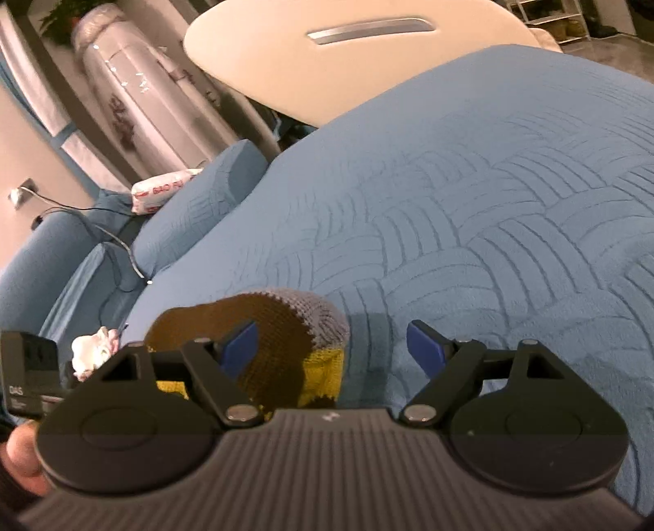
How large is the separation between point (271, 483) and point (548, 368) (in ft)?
0.258

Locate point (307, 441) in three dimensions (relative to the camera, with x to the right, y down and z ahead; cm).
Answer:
(-0.5, 3.2, 4.9)

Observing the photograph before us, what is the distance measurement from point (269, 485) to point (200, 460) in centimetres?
1.4

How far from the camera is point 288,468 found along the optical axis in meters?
0.043

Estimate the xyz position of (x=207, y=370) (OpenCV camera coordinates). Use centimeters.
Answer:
(-3.5, 2.9, 7.6)

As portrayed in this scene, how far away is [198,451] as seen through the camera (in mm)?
44

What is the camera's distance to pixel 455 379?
0.072 metres

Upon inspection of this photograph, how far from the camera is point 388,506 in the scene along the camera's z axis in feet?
0.114

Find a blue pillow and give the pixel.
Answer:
(204, 213)

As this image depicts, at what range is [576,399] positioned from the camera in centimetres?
4.9

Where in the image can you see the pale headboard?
(327, 61)

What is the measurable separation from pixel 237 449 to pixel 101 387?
0.142 ft

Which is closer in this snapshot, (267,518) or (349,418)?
(267,518)

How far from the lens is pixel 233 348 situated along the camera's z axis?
0.362 ft

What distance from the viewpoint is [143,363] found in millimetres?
73

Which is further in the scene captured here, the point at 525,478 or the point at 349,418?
the point at 349,418

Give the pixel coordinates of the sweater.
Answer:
[266,351]

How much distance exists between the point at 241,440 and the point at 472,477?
0.137 ft

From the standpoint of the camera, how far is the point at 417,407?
6.1cm
